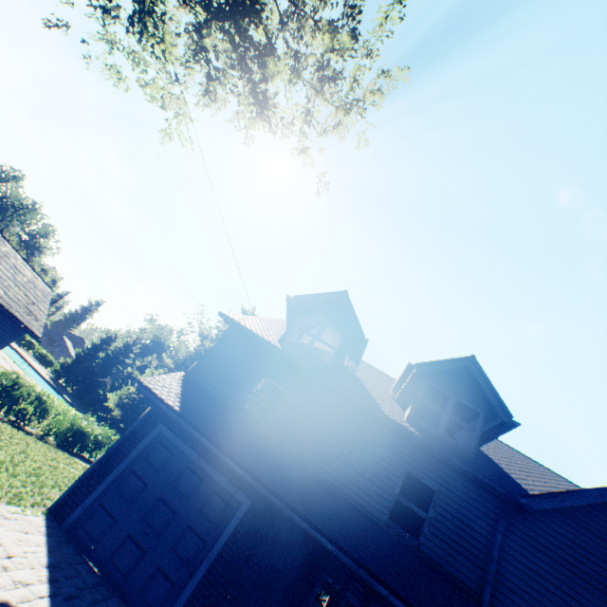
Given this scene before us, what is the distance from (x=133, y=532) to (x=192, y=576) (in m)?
1.79

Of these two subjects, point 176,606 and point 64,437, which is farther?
point 64,437

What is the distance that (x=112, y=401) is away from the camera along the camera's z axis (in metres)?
36.8

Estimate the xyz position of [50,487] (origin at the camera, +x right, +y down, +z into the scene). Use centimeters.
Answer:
(-714, 519, 858)

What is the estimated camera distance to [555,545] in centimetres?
754

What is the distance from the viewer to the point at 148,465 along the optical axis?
834 cm

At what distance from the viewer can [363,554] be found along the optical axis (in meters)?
6.46

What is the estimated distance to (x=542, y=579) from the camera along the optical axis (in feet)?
23.4

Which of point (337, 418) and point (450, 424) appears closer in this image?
point (337, 418)

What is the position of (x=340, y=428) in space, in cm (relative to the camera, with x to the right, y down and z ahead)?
(112, 374, 910)

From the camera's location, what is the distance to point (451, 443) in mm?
9156

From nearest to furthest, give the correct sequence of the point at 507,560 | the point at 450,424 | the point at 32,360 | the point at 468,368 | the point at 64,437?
the point at 507,560, the point at 468,368, the point at 450,424, the point at 64,437, the point at 32,360

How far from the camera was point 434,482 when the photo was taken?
27.2 feet

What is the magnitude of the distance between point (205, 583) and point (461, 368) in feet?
31.6

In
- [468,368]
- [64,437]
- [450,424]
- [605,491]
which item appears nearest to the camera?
[605,491]

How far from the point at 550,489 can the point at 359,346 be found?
7876 mm

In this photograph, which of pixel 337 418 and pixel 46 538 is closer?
pixel 46 538

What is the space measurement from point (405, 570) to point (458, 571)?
1.62 meters

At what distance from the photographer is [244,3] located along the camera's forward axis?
7.29 m

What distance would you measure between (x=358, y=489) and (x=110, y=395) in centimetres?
3833

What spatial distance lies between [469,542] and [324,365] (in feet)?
19.4

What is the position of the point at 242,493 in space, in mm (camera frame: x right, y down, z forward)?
(-1605, 4988, 7961)

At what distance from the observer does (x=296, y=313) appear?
1235 centimetres
